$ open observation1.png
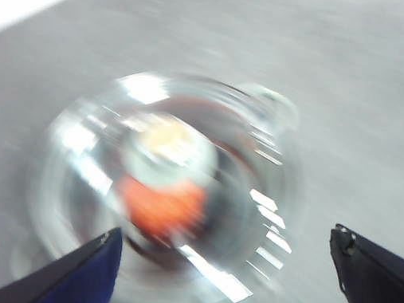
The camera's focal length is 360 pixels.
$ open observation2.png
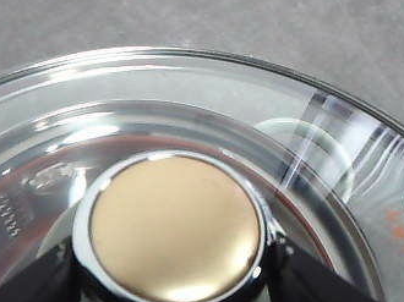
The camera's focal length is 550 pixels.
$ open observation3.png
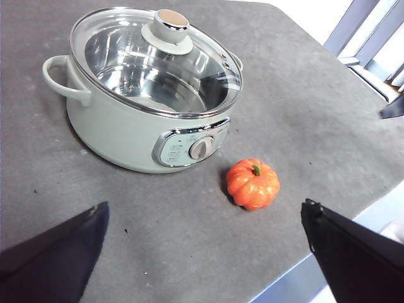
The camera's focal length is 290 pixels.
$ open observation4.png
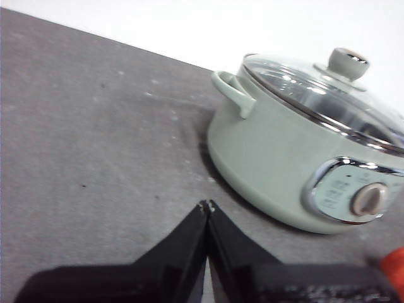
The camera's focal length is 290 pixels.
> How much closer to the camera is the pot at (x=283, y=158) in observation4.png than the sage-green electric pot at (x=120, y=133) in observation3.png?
0.064m
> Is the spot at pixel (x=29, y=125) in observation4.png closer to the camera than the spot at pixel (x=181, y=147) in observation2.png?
Nope
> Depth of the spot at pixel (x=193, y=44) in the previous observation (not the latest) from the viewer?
Approximately 0.469m
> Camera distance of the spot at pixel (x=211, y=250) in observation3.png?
Approximately 0.394m
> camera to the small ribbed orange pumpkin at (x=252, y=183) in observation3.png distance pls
Approximately 0.431m
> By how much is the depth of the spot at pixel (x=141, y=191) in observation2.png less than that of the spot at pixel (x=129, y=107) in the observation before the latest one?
0.209m
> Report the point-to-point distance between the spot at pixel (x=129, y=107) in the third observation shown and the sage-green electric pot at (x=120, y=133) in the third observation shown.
Approximately 0.045m
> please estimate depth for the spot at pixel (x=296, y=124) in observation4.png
Approximately 0.281m
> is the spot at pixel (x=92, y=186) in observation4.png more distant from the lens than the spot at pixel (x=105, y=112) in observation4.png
Nope
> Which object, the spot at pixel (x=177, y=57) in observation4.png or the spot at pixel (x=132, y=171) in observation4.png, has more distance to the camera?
The spot at pixel (x=177, y=57) in observation4.png
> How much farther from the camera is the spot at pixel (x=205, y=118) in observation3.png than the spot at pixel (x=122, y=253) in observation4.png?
0.121m
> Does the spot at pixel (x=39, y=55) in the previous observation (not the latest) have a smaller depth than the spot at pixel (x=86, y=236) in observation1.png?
Nope
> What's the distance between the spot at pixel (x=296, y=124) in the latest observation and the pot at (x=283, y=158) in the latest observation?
Approximately 0.037m
